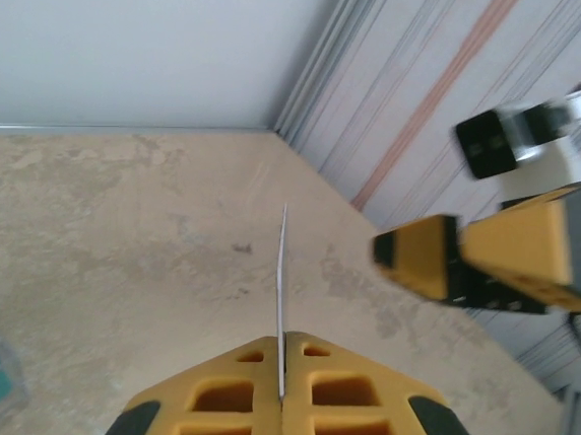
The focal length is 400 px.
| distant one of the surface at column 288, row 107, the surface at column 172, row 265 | the surface at column 288, row 107 |
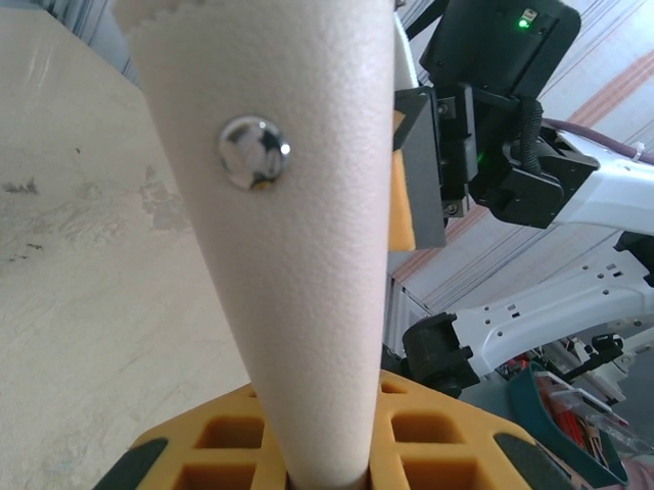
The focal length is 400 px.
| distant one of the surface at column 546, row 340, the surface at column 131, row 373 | the surface at column 546, row 340 |
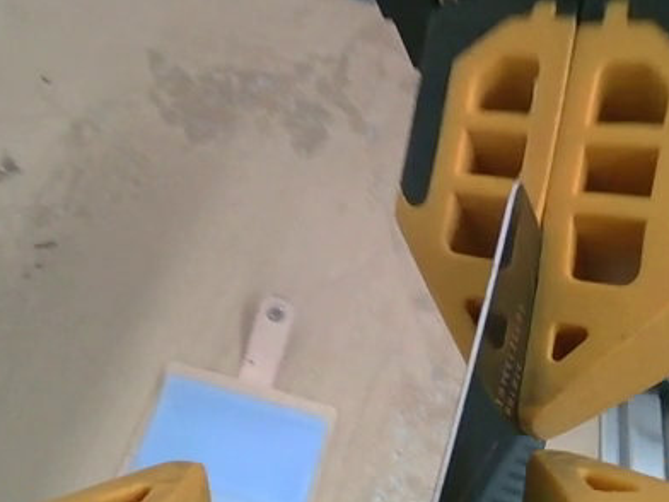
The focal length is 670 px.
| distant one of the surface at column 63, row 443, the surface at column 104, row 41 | the surface at column 104, row 41 |
